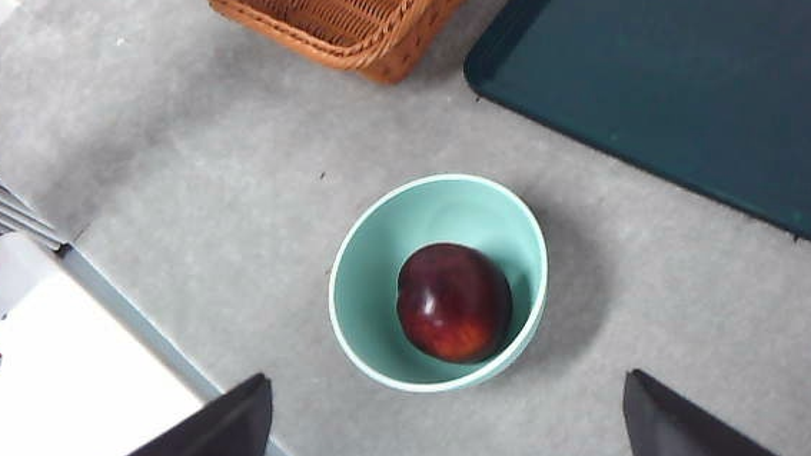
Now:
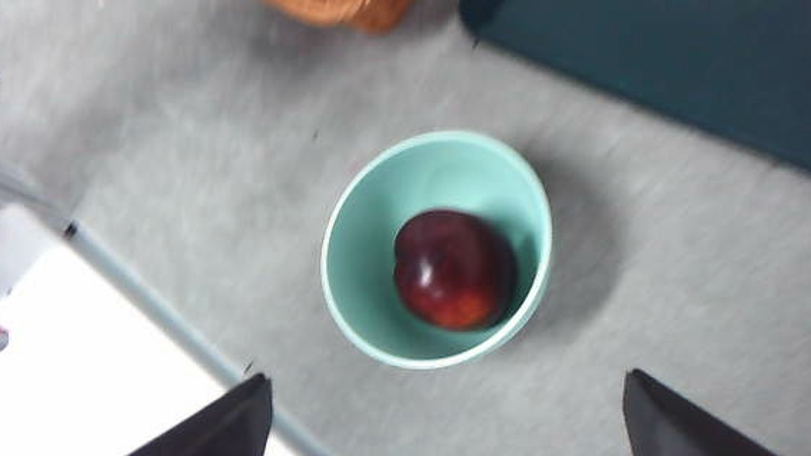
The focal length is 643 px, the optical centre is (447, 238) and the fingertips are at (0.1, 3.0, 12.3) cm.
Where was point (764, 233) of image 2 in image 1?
[740, 280]
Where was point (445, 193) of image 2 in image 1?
[448, 230]
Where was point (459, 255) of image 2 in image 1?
[461, 286]
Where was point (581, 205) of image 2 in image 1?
[572, 248]
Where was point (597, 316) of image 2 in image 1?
[585, 352]
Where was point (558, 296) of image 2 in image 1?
[549, 333]
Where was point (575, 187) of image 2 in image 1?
[567, 232]
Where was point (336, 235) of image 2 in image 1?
[345, 263]
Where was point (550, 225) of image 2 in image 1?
[545, 263]
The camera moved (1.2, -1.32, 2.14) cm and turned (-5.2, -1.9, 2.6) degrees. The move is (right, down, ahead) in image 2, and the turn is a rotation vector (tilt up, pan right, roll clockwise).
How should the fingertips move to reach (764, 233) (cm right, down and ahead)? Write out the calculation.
In image 1: (740, 280)
Lens distortion: small
Without the rotation = (740, 280) rotated by (5.2, 1.9, -2.6) degrees = (766, 208)
Disparity in y = 208 - 233 = -25 px
Pixels from centre = 208 - 238 = -30 px
Depth = (focal length · move down - pixels from centre · move ahead) / disparity = (643 · (-1.32) - (-30) · 2.14) / (-25) = (-848.76 - (-64.2)) / (-25) = -784.56 / (-25) = 31.4 cm
Right of the camera ≈ 15.3 cm
Down from the camera ≈ -0.2 cm
Offset = (right, down, depth) - fingertips = (15.3, -0.2, 31.4) - (0.1, 3.0, 12.3) = (15.2, -3.2, 19.1) cm
Between the fingers? no
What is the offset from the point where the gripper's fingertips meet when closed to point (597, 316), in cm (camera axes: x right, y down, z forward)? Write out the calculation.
In image 1: (585, 352)
Lens distortion: small
Without the rotation = (585, 352) rotated by (5.2, 1.9, -2.6) degrees = (609, 286)
Disparity in y = 286 - 316 = -30 px
Pixels from centre = 286 - 238 = 48 px
Depth = (focal length · move down - pixels from centre · move ahead) / disparity = (643 · (-1.32) - 48 · 2.14) / (-30) = (-848.76 - 102.72) / (-30) = -951.48 / (-30) = 31.7 cm
Right of the camera = (x - centre x) · depth / focal length = (597 - 447) · 31.7 / 643 = 7.4 cm
Down from the camera = (y - centre y) · depth / focal length = (316 - 238) · 31.7 / 643 = 3.8 cm
Offset = (right, down, depth) - fingertips = (7.4, 3.8, 31.7) - (0.1, 3.0, 12.3) = (7.3, 0.8, 19.4) cm
Between the fingers? no
